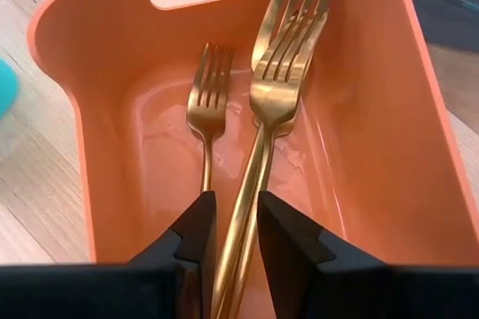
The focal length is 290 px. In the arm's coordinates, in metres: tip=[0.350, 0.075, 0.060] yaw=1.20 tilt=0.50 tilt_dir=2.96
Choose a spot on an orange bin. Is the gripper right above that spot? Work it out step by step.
Orange bin: at (393, 175)
Where the gripper would land: (240, 202)
Gap right in the picture ≈ 0.065 m
Gap up in the picture ≈ 0.011 m
Picture right, in the arm's axes = (cos(yaw), sin(yaw)) = (cos(1.20), sin(1.20)) = (0.362, 0.932)
Picture up, in the arm's axes = (-sin(yaw), cos(yaw)) = (-0.932, 0.362)
Move = gap right × picture right + gap up × picture up = 0.065 × (0.362, 0.932) + 0.011 × (-0.932, 0.362) = (0.013, 0.065) m
New position = tip + move = (0.350, 0.075) + (0.013, 0.065) = (0.363, 0.140) m
Distance to move = √(0.013² + 0.065²) = 0.066 m
Lined up (within 0.02 m)? 0.066 ≥ 0.02, so no
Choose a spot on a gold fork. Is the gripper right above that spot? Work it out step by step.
Gold fork: at (271, 102)
Where the gripper would land: (240, 202)
Gap right in the picture ≈ 0.014 m
Gap up in the picture ≈ 0.044 m
Picture right, in the arm's axes = (cos(yaw), sin(yaw)) = (cos(1.20), sin(1.20)) = (0.362, 0.932)
Picture up, in the arm's axes = (-sin(yaw), cos(yaw)) = (-0.932, 0.362)
Move = gap right × picture right + gap up × picture up = 0.014 × (0.362, 0.932) + 0.044 × (-0.932, 0.362) = (-0.036, 0.029) m
New position = tip + move = (0.350, 0.075) + (-0.036, 0.029) = (0.314, 0.104) m
Distance to move = √((-0.036)² + 0.029²) = 0.046 m
Lined up (within 0.02 m)? 0.046 ≥ 0.02, so no
